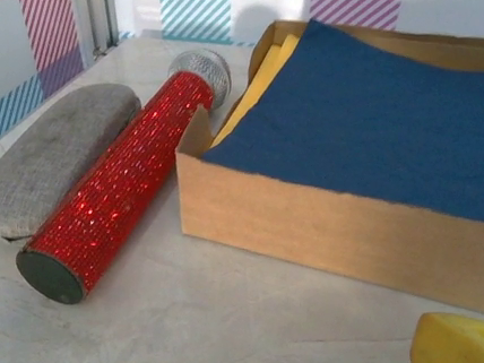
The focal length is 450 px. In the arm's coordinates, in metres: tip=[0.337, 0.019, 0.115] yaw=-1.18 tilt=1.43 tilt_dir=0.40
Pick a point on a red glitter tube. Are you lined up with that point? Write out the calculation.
Red glitter tube: at (124, 182)
Spot straight below the gripper: below the picture
Error right in the picture ≈ -0.035 m
Error up in the picture ≈ 0.142 m
Picture right, in the arm's axes = (cos(yaw), sin(yaw)) = (cos(-1.18), sin(-1.18)) = (0.381, -0.925)
Picture up, in the arm's axes = (-sin(yaw), cos(yaw)) = (0.925, 0.381)
Move = error right × picture right + error up × picture up = -0.035 × (0.381, -0.925) + 0.142 × (0.925, 0.381) = (0.118, 0.086) m
New position = tip + move = (0.337, 0.019) + (0.118, 0.086) = (0.455, 0.105) m
Distance to move = √(0.118² + 0.086²) = 0.146 m
Lined up (within 0.02 m)? 0.146 ≥ 0.02, so no
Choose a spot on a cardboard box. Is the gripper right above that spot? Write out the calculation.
Cardboard box: at (360, 227)
Spot straight below the gripper: below the picture
Error right in the picture ≈ 0.078 m
Error up in the picture ≈ 0.095 m
Picture right, in the arm's axes = (cos(yaw), sin(yaw)) = (cos(-1.18), sin(-1.18)) = (0.381, -0.925)
Picture up, in the arm's axes = (-sin(yaw), cos(yaw)) = (0.925, 0.381)
Move = error right × picture right + error up × picture up = 0.078 × (0.381, -0.925) + 0.095 × (0.925, 0.381) = (0.118, -0.036) m
New position = tip + move = (0.337, 0.019) + (0.118, -0.036) = (0.455, -0.017) m
Distance to move = √(0.118² + (-0.036)²) = 0.123 m
Lined up (within 0.02 m)? 0.123 ≥ 0.02, so no
